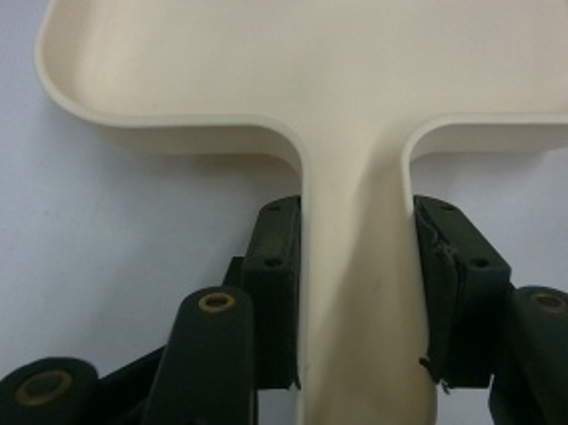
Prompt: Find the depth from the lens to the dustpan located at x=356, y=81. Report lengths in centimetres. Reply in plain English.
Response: The dustpan located at x=356, y=81 has a depth from the camera of 13.6cm.

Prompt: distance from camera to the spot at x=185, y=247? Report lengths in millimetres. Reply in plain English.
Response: The spot at x=185, y=247 sits 142mm from the camera.

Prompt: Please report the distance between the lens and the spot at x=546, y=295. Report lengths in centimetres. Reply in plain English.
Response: Measured from the camera, the spot at x=546, y=295 is 6.8cm away.

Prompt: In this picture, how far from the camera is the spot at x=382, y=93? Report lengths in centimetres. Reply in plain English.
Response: The z-distance from the camera to the spot at x=382, y=93 is 13.2cm.

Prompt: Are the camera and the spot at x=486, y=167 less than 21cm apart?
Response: yes

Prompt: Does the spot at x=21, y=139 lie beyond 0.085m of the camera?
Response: yes

